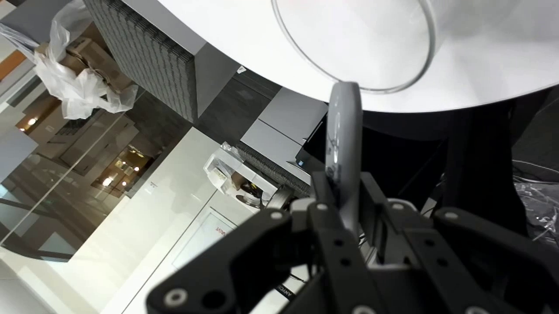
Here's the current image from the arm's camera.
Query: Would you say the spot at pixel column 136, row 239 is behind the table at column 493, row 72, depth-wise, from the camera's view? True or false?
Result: True.
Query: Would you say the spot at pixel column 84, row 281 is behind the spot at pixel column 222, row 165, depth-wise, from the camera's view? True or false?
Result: True.
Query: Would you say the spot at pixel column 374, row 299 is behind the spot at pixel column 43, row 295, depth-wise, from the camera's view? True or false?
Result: False.
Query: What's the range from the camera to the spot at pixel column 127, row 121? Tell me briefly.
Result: That's 419 cm.
